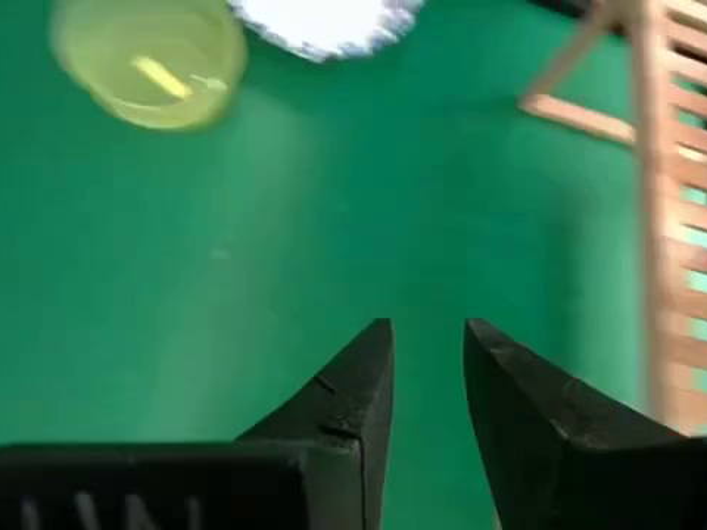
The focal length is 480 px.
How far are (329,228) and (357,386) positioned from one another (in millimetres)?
322

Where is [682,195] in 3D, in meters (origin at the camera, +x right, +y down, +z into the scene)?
(0.188, -0.040, 0.256)

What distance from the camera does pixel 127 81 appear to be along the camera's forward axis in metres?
0.37

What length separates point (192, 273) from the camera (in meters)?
0.36

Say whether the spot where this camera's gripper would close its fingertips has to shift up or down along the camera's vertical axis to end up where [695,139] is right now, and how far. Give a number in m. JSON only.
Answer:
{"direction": "up", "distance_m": 0.095}

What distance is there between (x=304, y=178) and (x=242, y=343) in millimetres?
141

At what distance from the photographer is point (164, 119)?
0.38 metres

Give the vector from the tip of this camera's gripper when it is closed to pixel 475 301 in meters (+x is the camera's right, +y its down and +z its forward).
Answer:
(0.083, 0.012, 0.290)

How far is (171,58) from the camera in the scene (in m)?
0.39

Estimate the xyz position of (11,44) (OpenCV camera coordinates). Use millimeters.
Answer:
(-257, -166, 381)

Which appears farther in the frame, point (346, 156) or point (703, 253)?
point (346, 156)

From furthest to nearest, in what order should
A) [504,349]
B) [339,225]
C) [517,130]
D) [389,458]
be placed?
[517,130] → [339,225] → [389,458] → [504,349]

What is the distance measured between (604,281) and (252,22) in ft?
1.25

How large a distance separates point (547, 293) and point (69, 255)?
0.38m

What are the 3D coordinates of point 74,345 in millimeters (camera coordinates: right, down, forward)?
(-183, 53, 330)

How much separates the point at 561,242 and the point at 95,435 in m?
0.40

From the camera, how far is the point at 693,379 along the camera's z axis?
0.23 metres

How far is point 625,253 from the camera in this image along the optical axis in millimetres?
445

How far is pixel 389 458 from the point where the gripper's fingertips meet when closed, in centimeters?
26.8

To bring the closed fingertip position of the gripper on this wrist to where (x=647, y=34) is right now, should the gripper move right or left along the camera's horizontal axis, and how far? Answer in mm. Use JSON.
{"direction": "right", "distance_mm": 169}

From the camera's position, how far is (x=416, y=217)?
409 millimetres

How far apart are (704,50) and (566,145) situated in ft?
0.57

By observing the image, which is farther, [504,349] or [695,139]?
[695,139]

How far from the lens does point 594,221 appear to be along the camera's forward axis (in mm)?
447

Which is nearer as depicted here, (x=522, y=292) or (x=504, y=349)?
(x=504, y=349)

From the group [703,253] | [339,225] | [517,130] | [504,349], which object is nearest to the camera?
[504,349]

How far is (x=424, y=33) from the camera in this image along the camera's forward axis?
1.527 ft
